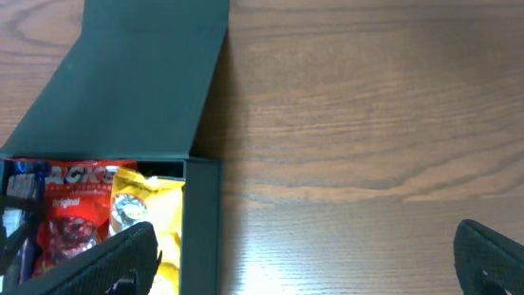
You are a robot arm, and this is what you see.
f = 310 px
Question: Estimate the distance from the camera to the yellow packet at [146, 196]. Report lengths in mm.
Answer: Relative to the camera, the yellow packet at [146, 196] sits at a depth of 278 mm.

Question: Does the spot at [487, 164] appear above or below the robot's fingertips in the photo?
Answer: In the photo, the spot at [487, 164] is above the robot's fingertips.

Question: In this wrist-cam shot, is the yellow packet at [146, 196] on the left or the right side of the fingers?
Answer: To center on the yellow packet at [146, 196], the arm must translate left.

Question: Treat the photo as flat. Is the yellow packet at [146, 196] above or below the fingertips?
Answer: In the photo, the yellow packet at [146, 196] is above the fingertips.

